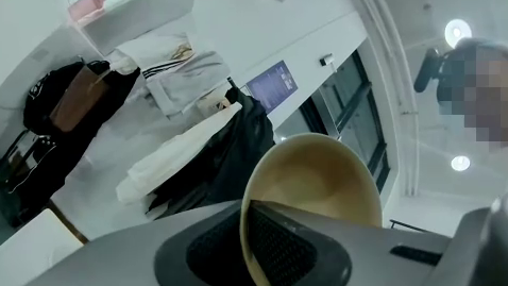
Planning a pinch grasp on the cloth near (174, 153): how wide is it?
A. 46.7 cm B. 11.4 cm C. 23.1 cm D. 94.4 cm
B
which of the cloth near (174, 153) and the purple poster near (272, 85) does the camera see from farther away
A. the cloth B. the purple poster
B
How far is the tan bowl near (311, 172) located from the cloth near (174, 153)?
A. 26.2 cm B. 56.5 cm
B
